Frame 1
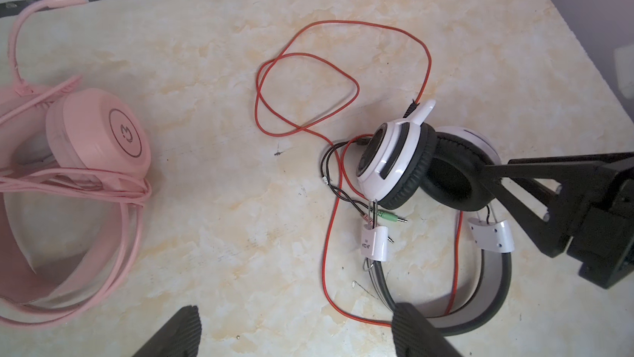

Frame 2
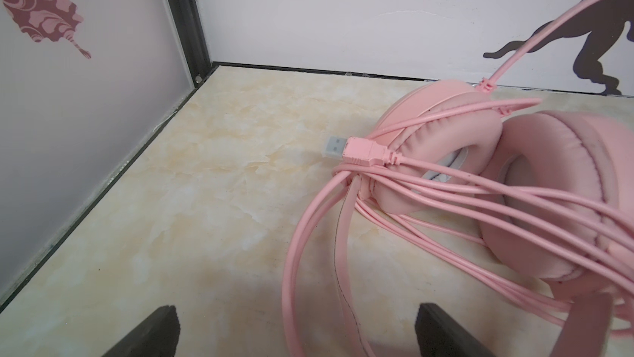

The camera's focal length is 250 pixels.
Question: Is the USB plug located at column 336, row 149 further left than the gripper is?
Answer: No

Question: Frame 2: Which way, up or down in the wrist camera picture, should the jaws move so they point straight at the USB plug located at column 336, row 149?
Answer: Go up.

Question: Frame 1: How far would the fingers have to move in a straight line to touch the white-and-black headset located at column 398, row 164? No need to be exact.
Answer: Around 20 cm to the white-and-black headset located at column 398, row 164.

